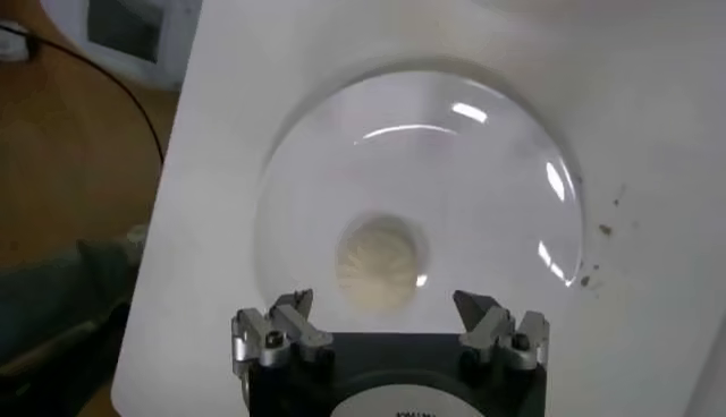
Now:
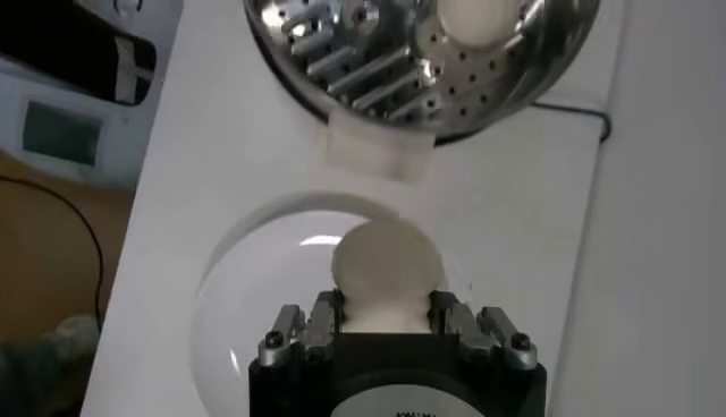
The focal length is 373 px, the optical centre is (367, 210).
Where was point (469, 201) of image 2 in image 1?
[629, 83]
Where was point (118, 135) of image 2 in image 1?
[180, 28]
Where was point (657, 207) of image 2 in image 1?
out of view
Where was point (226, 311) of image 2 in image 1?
[296, 198]
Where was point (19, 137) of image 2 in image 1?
[84, 27]
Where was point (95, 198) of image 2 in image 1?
[159, 106]
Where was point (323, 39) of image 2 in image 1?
out of view
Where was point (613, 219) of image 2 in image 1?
out of view
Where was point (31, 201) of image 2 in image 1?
[100, 105]
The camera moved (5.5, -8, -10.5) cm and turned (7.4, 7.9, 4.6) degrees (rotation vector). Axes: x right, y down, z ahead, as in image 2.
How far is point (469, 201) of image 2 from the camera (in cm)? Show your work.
Match in image 1: (629, 83)
Lens distortion: small
With the camera's turn undone = (629, 83) rotated by (-7.4, -7.9, -4.6) degrees = (543, 126)
Shift in y = 126 - 201 = -75 px
Pixels from centre = 126 - 210 = -84 px
Depth = (focal length · move down - pixels from centre · move ahead) / shift = (373 · (-8) - (-84) · (-10.5)) / (-75) = (-2984 - 882) / (-75) = -3866 / (-75) = 51.5 cm
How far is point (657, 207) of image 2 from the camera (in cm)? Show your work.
Match in image 1: out of view, so can't triangulate
Estimated depth ≈ 52.6 cm
